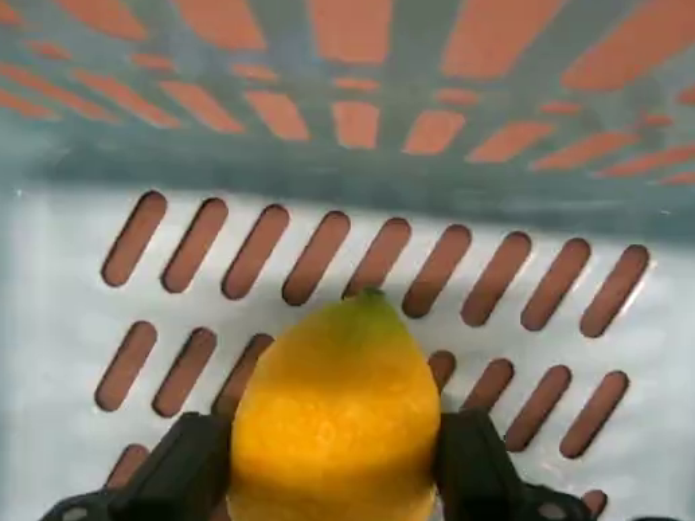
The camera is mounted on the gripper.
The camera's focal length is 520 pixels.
Distance from the yellow fruit seen at (334, 453) to pixel (258, 187)? No need to be exact.

10 cm

How far into the scene is the yellow fruit seen at (334, 453), counting from the camera? No need to be exact.

12 cm

If you stretched a string from pixel (166, 241) straight to pixel (38, 31), how long would it be? No need to be exact.

10 cm

How far away from the viewer does pixel (167, 74) sit? No need to be exact.

11 cm

Could you estimate how far pixel (258, 187) is from the camera? No need to be exact.

19 cm

